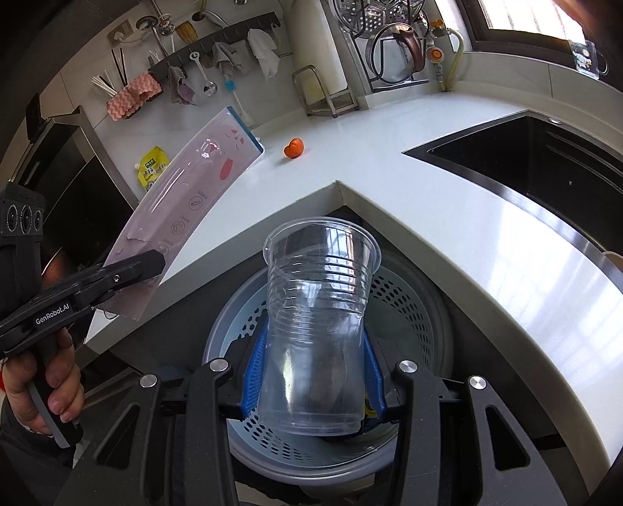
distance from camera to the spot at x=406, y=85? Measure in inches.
17.7 inches
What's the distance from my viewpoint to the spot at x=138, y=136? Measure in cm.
54.4 centimeters
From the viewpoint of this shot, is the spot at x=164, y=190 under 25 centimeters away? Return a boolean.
true
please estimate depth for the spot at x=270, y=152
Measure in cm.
49.4 centimeters
